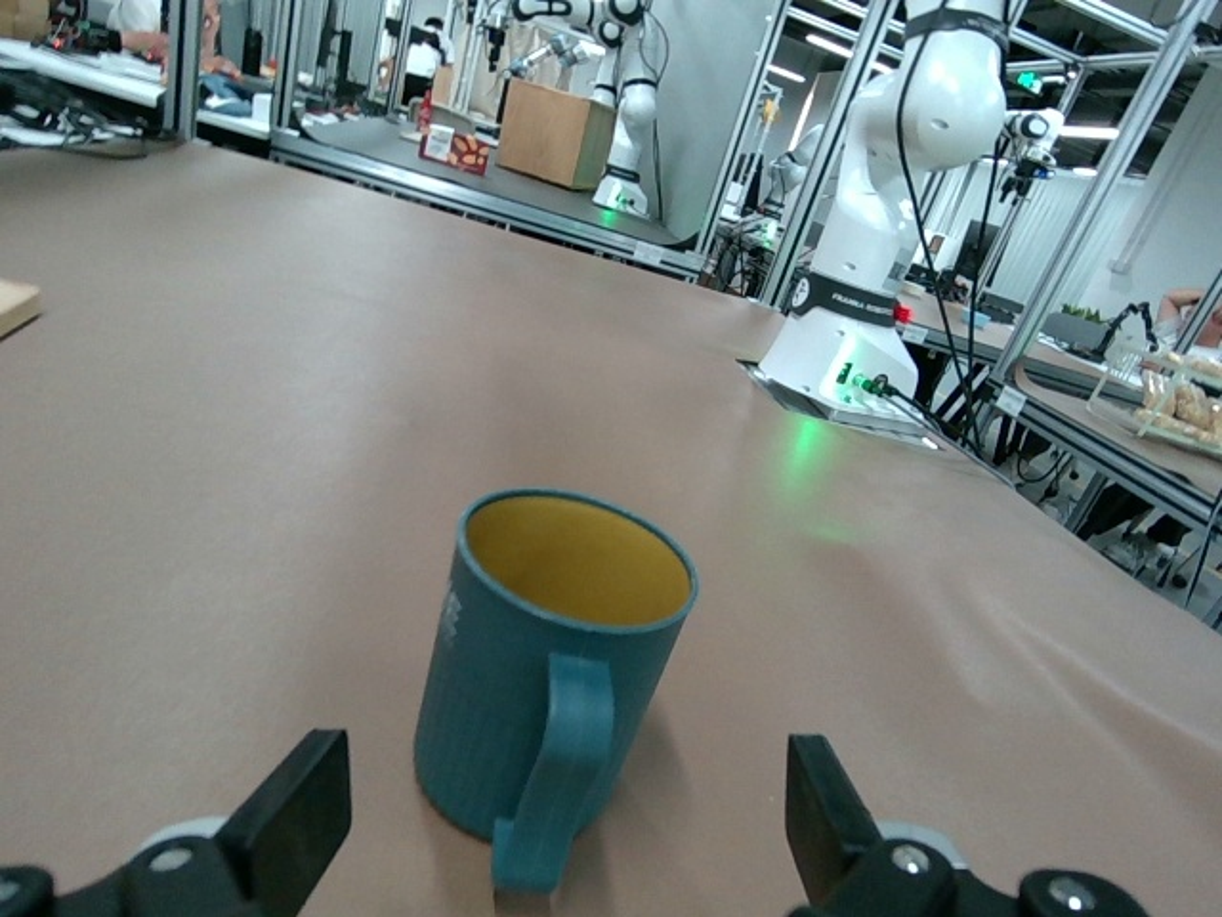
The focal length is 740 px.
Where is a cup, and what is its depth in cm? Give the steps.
Position in the image: (569, 597)
Endpoints: (462, 828), (602, 502)
Apparent size = sqrt((602 - 462)**2 + (828 - 502)**2) = 355 px
Actual size ~ 11.7 cm
Distance = focal length * actual size / apparent size = 740 * 11.7 / 355 = 24.4 cm
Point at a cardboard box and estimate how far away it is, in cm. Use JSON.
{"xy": [575, 125], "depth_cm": 279.8}
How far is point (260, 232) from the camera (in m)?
0.898
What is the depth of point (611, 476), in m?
0.538
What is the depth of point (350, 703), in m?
0.277
